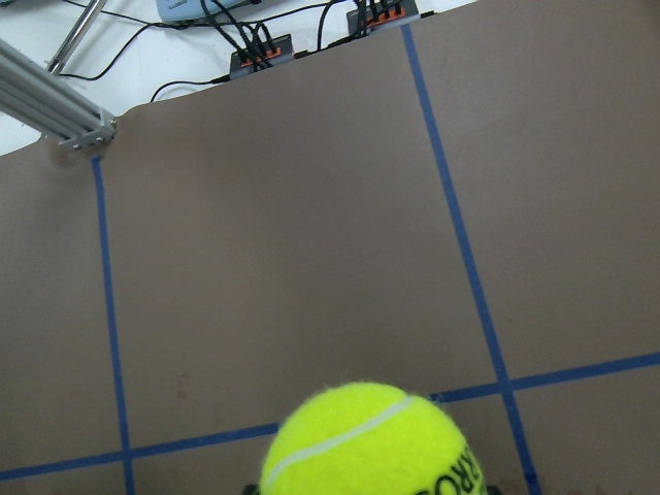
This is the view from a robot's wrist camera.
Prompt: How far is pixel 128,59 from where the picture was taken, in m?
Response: 0.702 meters

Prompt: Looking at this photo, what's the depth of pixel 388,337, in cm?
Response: 46.2 centimeters

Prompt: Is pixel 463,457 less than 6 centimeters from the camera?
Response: no

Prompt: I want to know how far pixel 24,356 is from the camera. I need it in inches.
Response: 21.6 inches

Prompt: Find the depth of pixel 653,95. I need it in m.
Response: 0.455 meters

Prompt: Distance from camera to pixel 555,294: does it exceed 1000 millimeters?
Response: no

